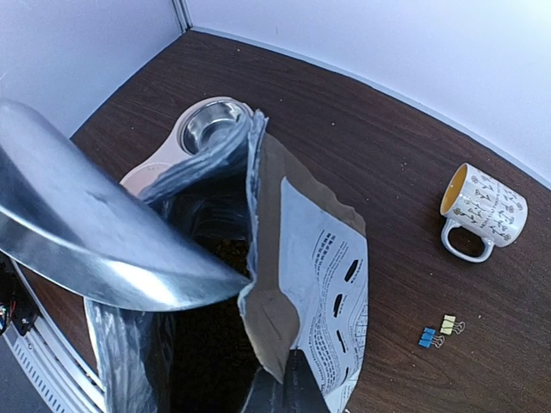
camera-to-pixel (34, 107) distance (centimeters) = 45.6
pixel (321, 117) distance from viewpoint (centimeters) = 50.7
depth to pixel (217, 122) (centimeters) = 49.2
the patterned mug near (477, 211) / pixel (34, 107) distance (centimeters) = 84.6
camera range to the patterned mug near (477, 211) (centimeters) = 33.8
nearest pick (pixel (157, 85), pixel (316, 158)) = pixel (316, 158)
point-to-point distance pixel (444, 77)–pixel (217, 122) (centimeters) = 42.6
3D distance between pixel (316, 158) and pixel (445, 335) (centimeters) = 33.8
